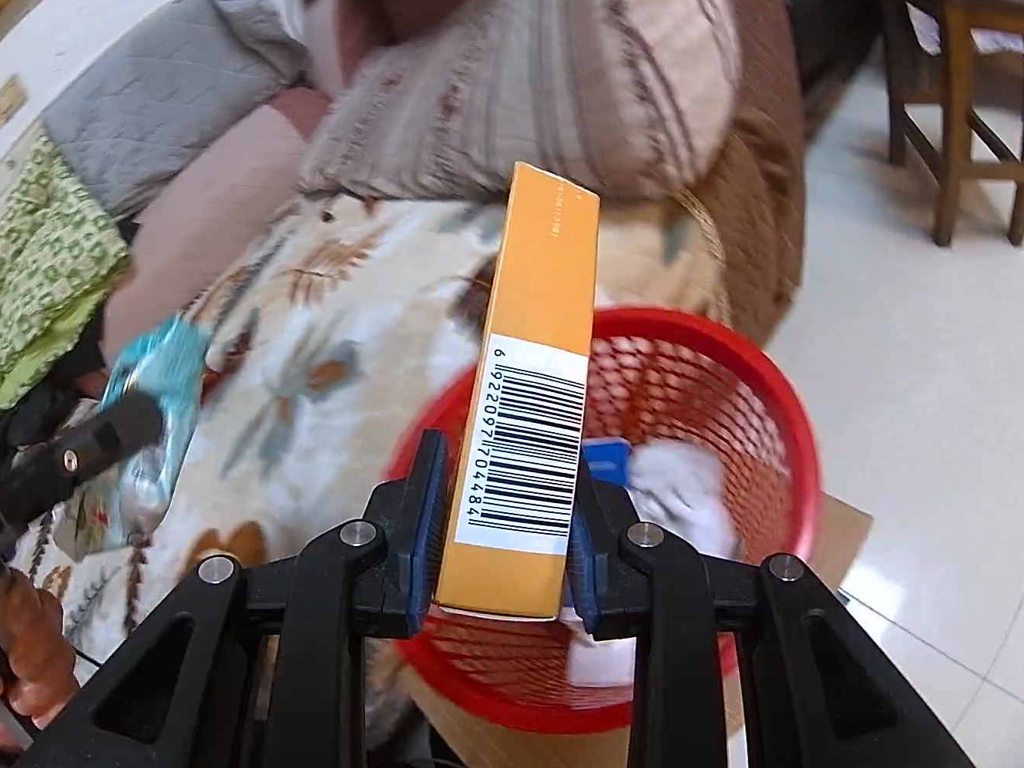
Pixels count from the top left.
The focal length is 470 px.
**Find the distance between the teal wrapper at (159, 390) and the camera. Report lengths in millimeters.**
approximately 133 mm

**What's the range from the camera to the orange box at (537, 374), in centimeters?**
approximately 9.8 cm

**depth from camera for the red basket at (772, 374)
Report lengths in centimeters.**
approximately 18.0 cm

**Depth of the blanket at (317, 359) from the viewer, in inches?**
approximately 14.9 in

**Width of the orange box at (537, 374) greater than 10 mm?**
yes

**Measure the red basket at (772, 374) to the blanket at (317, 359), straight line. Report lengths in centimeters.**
approximately 33.5 cm

